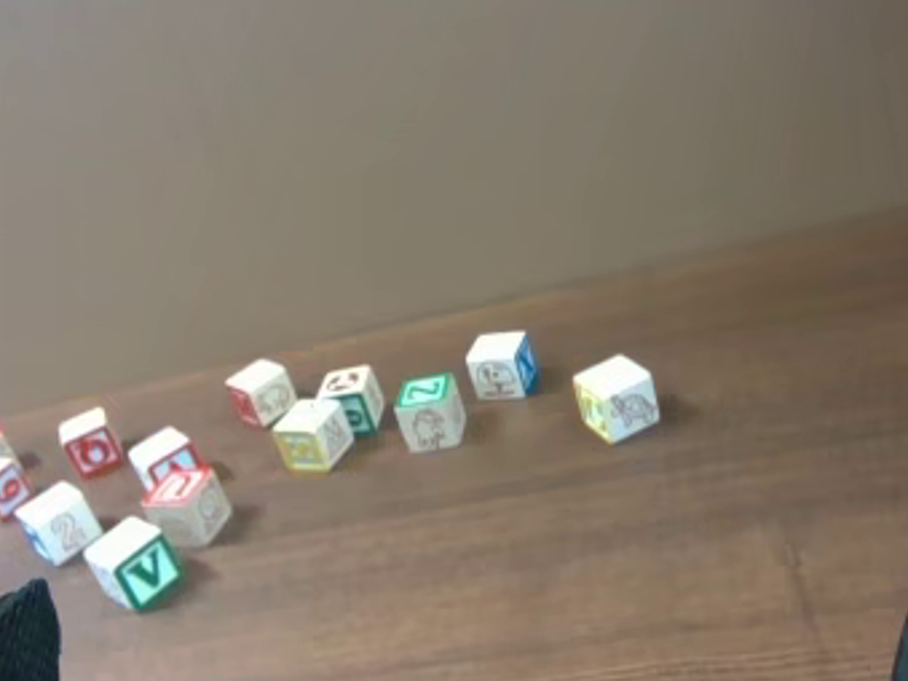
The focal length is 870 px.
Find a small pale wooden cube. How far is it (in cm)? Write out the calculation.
Position in the image: (60, 521)
Opposite edges: (41, 495), (78, 554)
Size in the image = √((78 - 41)² + (554 - 495)²) = 70 px
True size ≈ 3.9 cm
Depth = focal length × true size / size in the image = 870 × 3.9 / 70 = 48.5 cm
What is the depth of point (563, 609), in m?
0.350
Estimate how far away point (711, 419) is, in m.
0.439
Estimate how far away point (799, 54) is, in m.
0.561
